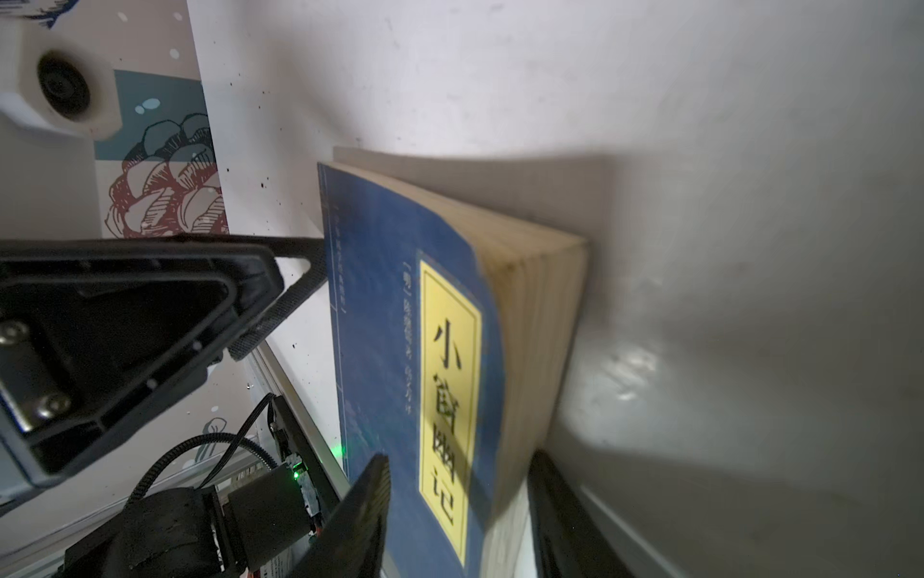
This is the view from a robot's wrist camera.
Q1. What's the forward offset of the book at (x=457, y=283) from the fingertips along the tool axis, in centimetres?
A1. 0.6 cm

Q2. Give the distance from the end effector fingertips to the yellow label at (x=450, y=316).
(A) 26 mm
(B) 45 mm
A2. B

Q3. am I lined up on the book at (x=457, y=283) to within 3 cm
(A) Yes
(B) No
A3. B

